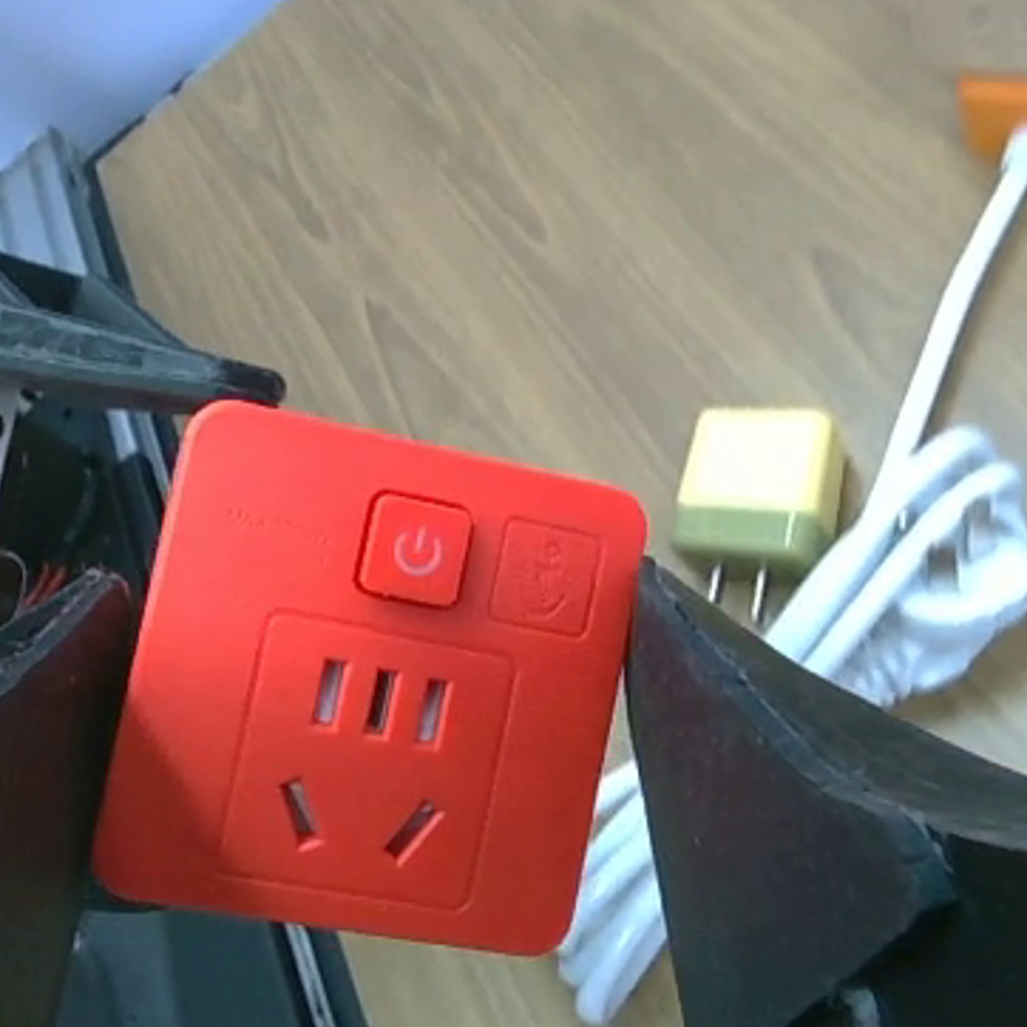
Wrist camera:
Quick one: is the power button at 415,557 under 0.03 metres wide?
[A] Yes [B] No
A
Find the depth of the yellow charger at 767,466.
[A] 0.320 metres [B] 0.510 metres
A
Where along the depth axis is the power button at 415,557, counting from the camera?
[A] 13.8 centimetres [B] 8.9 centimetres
A
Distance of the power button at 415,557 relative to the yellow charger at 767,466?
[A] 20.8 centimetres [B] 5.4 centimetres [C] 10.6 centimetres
A
